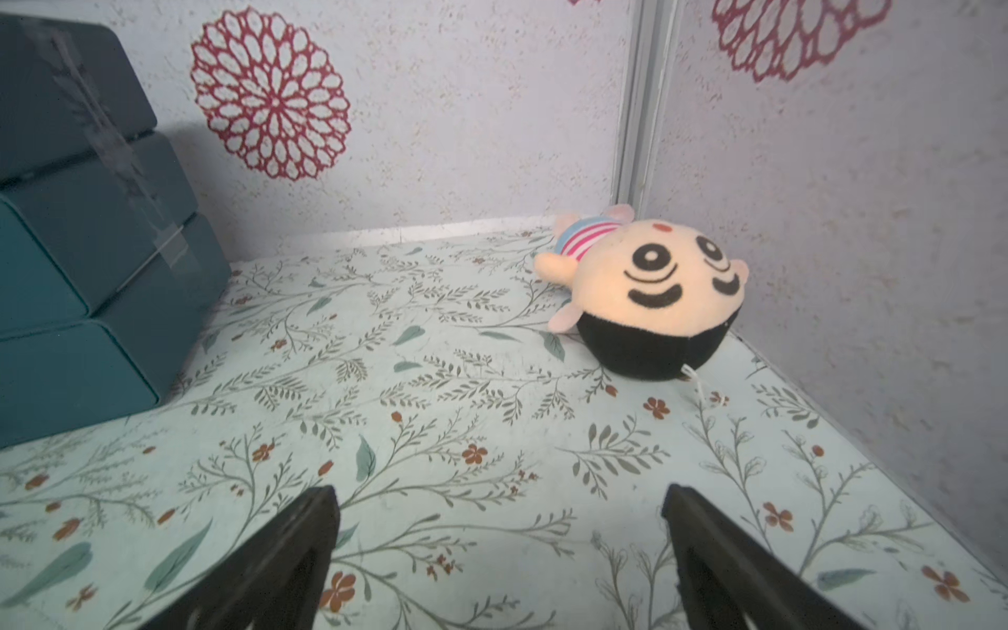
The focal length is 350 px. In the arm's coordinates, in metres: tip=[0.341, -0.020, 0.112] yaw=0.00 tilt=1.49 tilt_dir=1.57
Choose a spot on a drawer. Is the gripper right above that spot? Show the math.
Drawer: at (81, 245)
Going straight down, the gripper lands: below the image
Offset right in the image ≈ -0.260 m
Offset up in the image ≈ 0.148 m
Image right, in the arm's axes = (cos(yaw), sin(yaw)) = (cos(0.00), sin(0.00)) = (1.000, 0.000)
Image up, in the arm's axes = (-sin(yaw), cos(yaw)) = (0.000, 1.000)
Move = offset right × image right + offset up × image up = -0.260 × (1.000, 0.000) + 0.148 × (0.000, 1.000) = (-0.260, 0.148) m
New position = tip + move = (0.341, -0.020) + (-0.260, 0.148) = (0.081, 0.128) m
Distance to move = √((-0.260)² + 0.148²) = 0.299 m
Lined up (within 0.02 m)? 0.299 ≥ 0.02, so no
